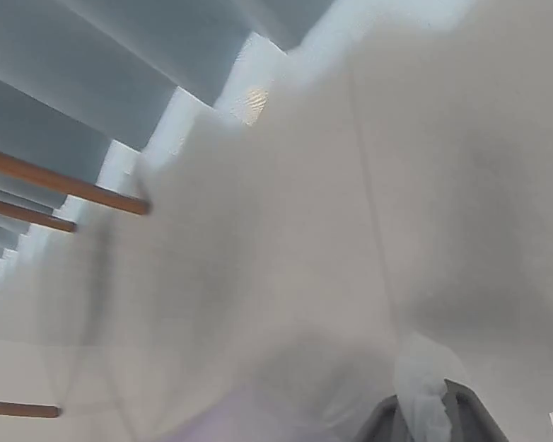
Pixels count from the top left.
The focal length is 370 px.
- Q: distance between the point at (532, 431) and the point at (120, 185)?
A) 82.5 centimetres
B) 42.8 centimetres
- A)
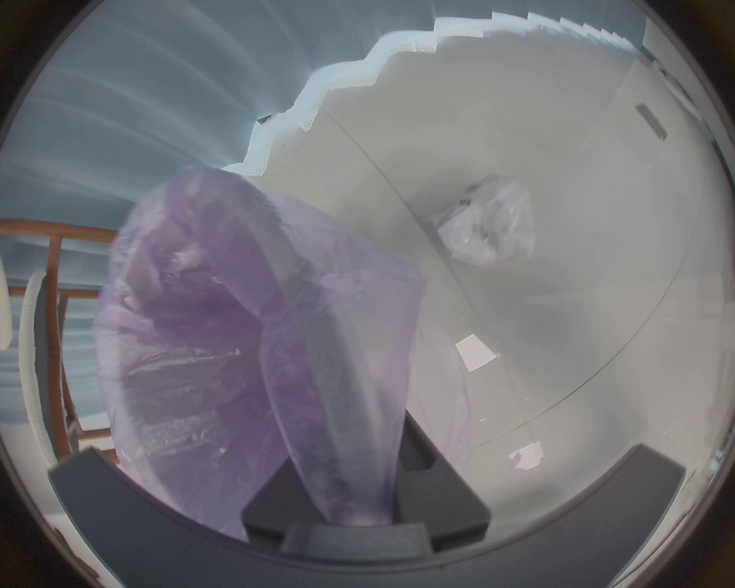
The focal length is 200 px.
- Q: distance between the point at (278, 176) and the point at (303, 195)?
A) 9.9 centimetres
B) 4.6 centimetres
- A)
